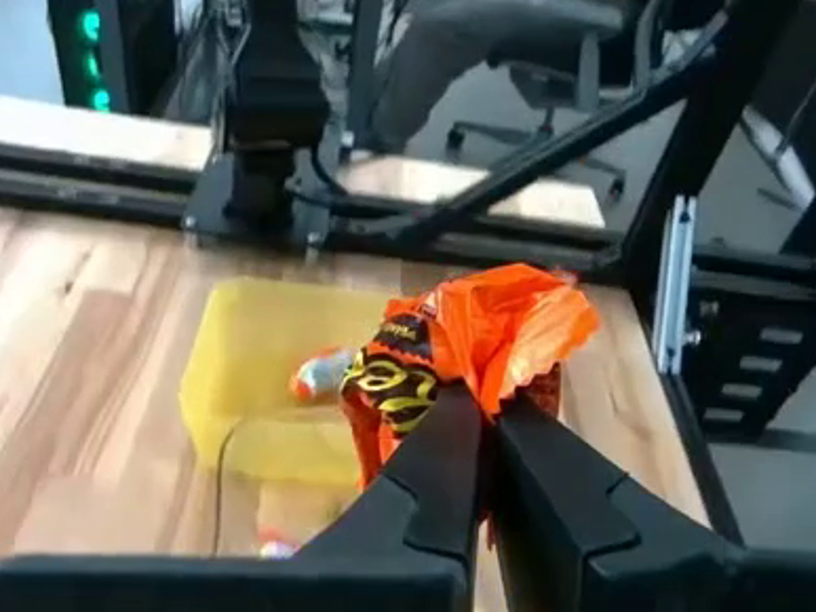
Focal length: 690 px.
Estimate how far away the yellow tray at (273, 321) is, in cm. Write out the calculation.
Real size ≈ 13.9 cm
Opposite edges: (260, 478), (295, 283)
Apparent size = √((295 - 260)² + (478 - 283)²) = 198 px
Distance from the camera = focal length · real size / apparent size = 690 · 13.9 / 198 = 48.4 cm
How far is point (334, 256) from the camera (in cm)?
63.3
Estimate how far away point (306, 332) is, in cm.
51.2
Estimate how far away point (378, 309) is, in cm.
51.6
